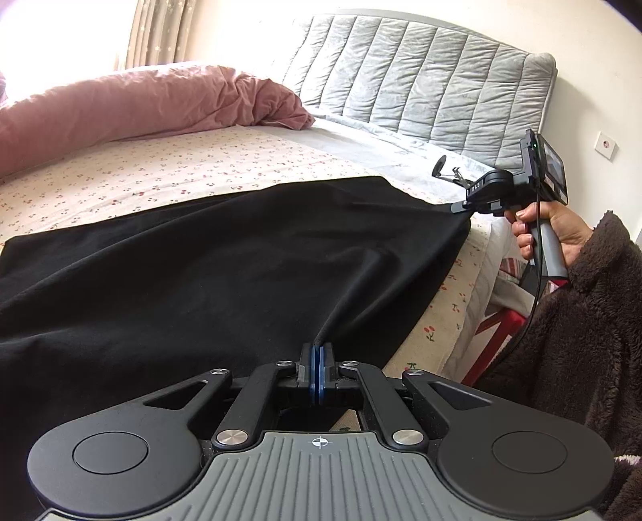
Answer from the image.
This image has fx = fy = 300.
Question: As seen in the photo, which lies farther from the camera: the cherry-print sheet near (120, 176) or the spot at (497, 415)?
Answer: the cherry-print sheet near (120, 176)

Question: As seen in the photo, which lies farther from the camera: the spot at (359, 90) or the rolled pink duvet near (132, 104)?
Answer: the spot at (359, 90)

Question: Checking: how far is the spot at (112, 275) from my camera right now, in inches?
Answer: 7.4 in

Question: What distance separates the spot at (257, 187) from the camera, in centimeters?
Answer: 42.7 cm

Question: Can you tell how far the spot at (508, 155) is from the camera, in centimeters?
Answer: 88.1 cm

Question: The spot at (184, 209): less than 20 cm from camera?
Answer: no

